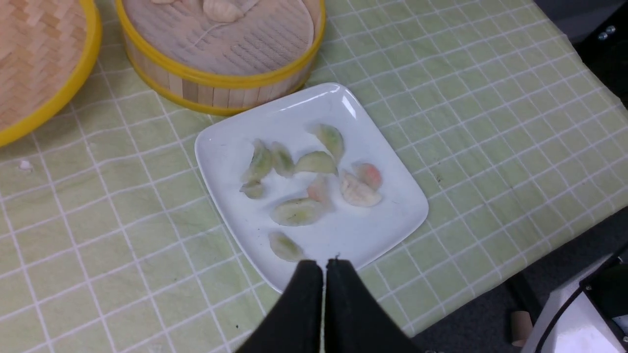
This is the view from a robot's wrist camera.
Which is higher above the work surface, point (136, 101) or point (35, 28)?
point (35, 28)
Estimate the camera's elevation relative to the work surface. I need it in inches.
19.3
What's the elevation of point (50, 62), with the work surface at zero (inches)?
1.8
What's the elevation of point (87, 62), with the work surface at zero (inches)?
3.1
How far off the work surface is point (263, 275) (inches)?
0.9
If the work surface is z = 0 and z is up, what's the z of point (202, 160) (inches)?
0.9
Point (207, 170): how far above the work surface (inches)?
0.6
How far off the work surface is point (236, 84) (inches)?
2.5
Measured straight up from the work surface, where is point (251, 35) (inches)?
1.0
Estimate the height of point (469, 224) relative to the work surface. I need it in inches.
0.0
